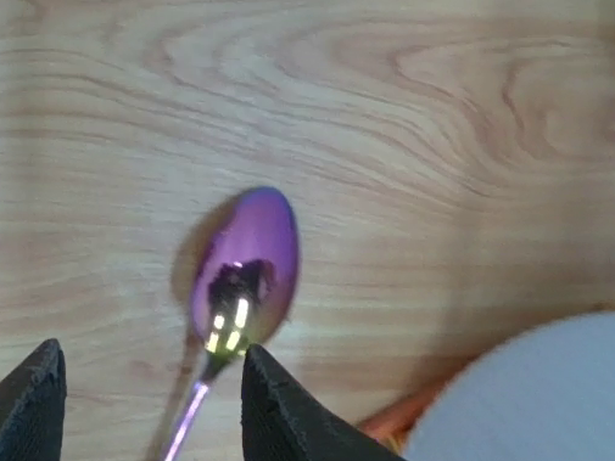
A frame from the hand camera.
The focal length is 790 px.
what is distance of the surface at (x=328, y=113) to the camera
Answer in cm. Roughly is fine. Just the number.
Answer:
25
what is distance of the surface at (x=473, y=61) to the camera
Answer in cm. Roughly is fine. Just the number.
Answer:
26
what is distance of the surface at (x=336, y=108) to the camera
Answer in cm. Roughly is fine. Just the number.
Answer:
25
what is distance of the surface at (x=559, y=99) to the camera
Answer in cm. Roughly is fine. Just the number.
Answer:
28
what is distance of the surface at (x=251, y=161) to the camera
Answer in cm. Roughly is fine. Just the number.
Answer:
25
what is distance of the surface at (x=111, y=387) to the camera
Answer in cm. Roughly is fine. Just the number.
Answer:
26
